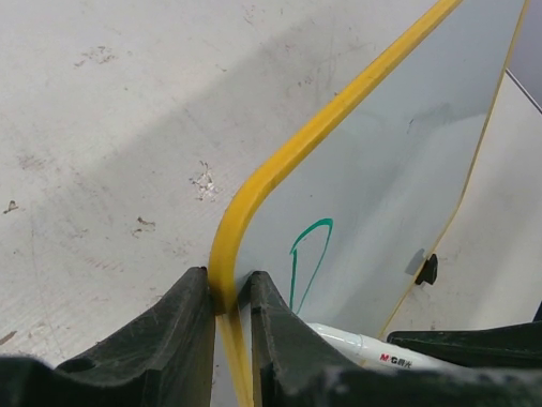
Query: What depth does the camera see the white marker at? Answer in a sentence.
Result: The white marker has a depth from the camera of 19.5 cm.
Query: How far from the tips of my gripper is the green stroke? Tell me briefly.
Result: Distance from the fingertips to the green stroke: 5.0 cm.
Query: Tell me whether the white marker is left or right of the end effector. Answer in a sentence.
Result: With the gripper as reference, the white marker sits to the right.
